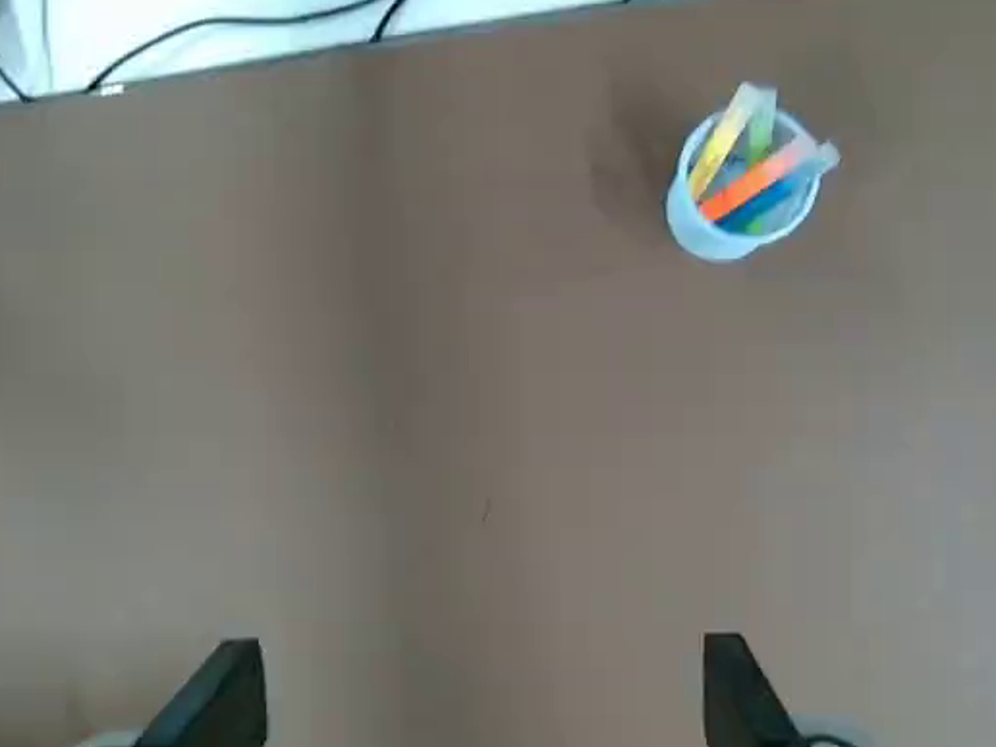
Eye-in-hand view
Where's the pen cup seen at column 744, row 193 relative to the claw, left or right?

The pen cup seen at column 744, row 193? right.

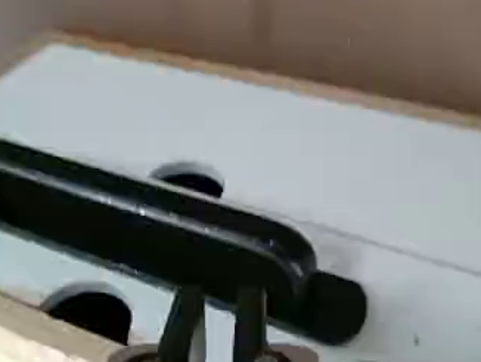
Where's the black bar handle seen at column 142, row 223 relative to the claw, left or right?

The black bar handle seen at column 142, row 223? left.

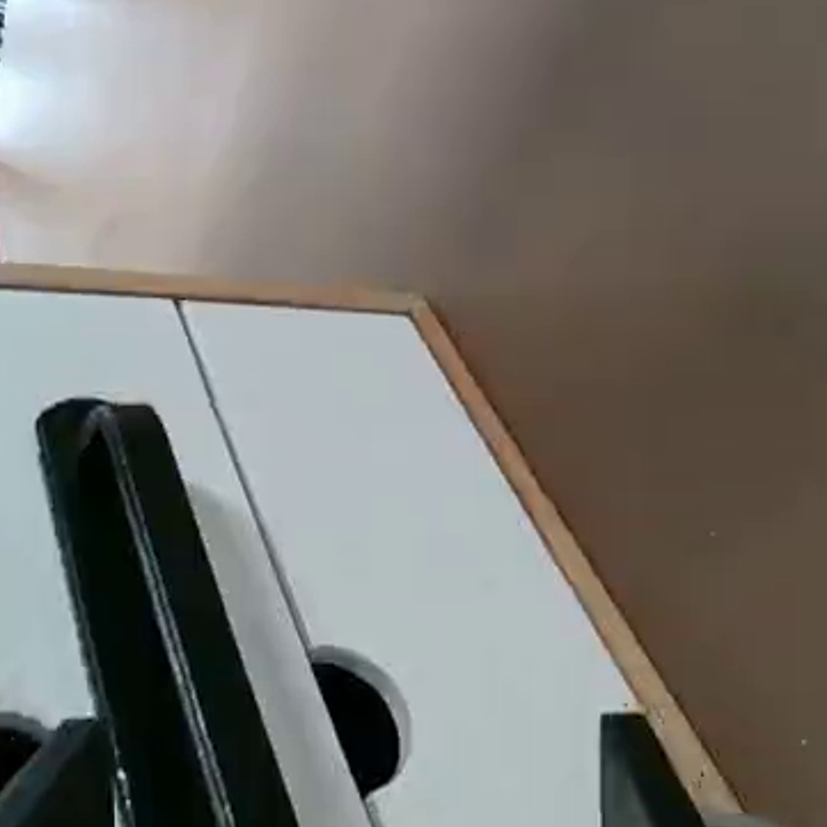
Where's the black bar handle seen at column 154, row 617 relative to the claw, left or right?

The black bar handle seen at column 154, row 617? left.

